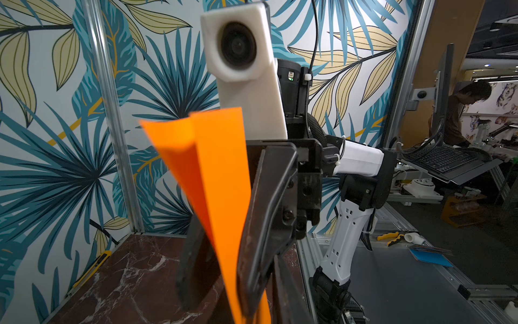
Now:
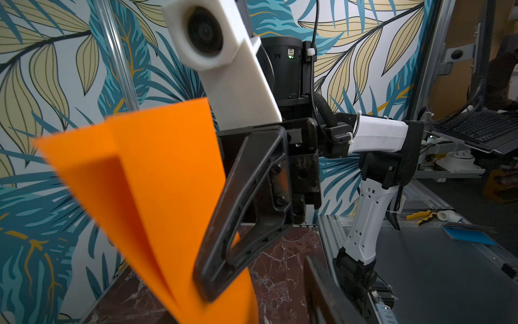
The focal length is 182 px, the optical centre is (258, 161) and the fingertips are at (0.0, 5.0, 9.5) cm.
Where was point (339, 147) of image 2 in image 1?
[327, 166]
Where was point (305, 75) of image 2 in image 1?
[301, 97]
